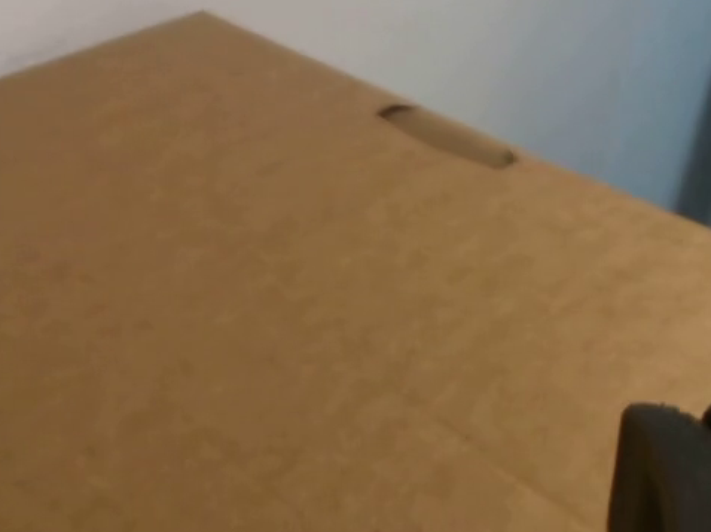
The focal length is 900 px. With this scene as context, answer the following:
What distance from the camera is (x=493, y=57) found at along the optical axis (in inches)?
35.28

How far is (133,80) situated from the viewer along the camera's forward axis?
50.3cm

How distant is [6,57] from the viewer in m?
0.510

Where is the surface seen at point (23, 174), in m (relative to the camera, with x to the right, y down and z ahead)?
(-0.156, -0.043, 0.426)

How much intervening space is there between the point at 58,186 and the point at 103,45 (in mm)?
156

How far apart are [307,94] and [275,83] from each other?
0.021 metres

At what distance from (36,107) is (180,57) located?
3.60 inches

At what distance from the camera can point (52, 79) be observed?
50.5cm

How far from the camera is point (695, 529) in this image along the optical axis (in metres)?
0.086

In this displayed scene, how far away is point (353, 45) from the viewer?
2.393 ft

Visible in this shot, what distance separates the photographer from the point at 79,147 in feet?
1.463

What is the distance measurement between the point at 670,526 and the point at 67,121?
16.95 inches

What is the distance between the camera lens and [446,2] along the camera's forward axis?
799 millimetres

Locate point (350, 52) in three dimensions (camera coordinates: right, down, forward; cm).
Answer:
(-0.4, -17.2, 73.1)

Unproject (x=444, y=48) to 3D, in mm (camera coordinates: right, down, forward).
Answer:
(80, -198, 826)

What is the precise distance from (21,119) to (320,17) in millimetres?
286

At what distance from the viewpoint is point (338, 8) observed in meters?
0.697
